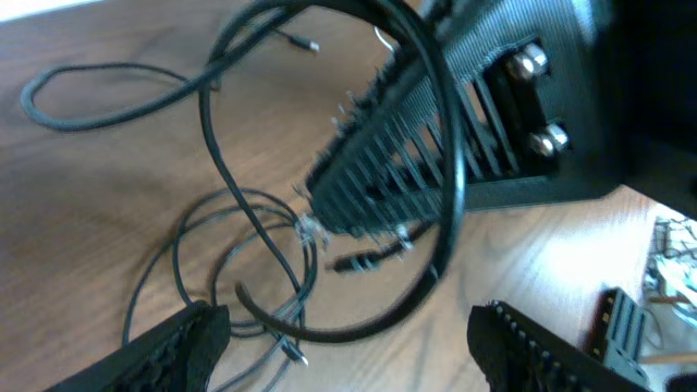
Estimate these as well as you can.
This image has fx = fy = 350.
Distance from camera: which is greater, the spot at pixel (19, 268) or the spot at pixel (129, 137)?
The spot at pixel (129, 137)
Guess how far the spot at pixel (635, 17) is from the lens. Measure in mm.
About 76 mm
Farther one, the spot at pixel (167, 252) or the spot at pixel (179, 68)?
The spot at pixel (179, 68)
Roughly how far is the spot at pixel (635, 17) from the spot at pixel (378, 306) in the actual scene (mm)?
About 346 mm
